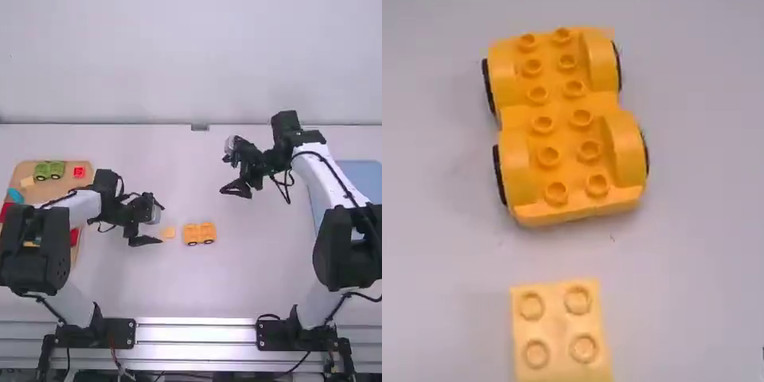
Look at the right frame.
Query: If I want the fingers aimed exactly at the pale-yellow plastic block at <564, 365>, how do I shift them without going forward? Roughly is fine. Answer in a sentence.
Result: The end effector points straight at the pale-yellow plastic block at <564, 365> after shifting 0 centimeters right and 4 centimeters down.
Query: How much farther forward along the tool axis is the pale-yellow plastic block at <564, 365> than the fingertips? Roughly is fine. Answer in a sentence.
Result: The approach-axis offset between the TCP and the pale-yellow plastic block at <564, 365> is 3 centimeters.
